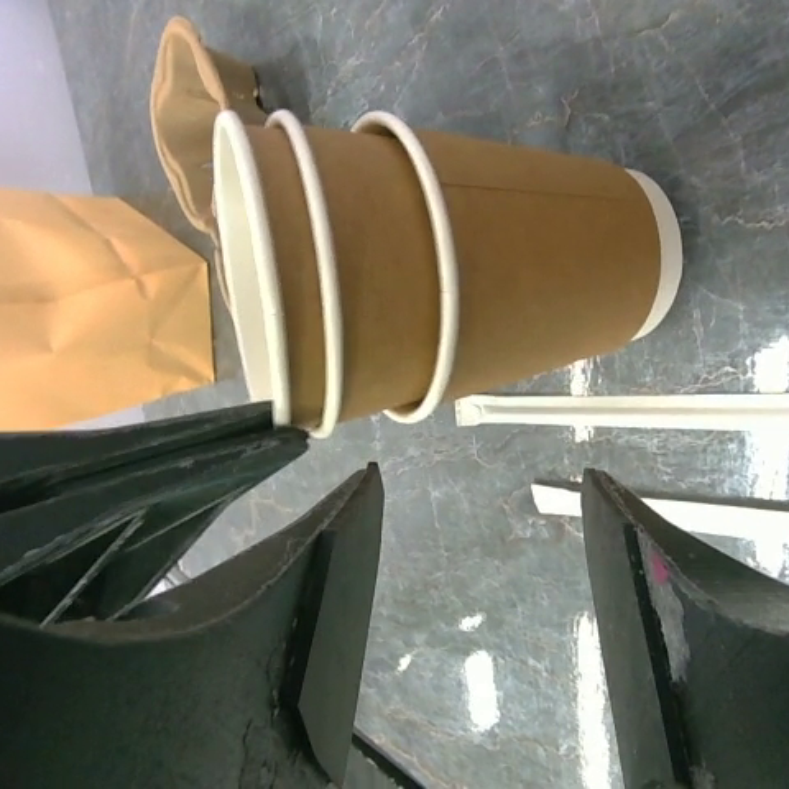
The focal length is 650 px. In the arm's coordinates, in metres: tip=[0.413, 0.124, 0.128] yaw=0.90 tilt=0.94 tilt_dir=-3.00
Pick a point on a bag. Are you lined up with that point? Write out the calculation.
Bag: pixel (66, 314)
Going straight down, the gripper lands at: (711, 391)
Gap right in the image ≈ -0.430 m
Gap up in the image ≈ -0.005 m (measured parallel to the ground, though from here the point appears above the landing spot)
Image right, in the arm's axes = (cos(yaw), sin(yaw)) = (cos(0.90), sin(0.90)) = (0.622, 0.783)
Image up, in the arm's axes = (-sin(yaw), cos(yaw)) = (-0.783, 0.622)
Move = gap right · image right + gap up · image up = -0.430 · (0.622, 0.783) + (-0.005) · (-0.783, 0.622) = (-0.264, -0.340) m
Goal = tip + move = (0.413, 0.124) + (-0.264, -0.340) = (0.149, -0.216) m
Length of the move = √((-0.264)² + (-0.340)²) = 0.430 m
Lined up (within 0.02 m)? 0.430 ≥ 0.02, so no
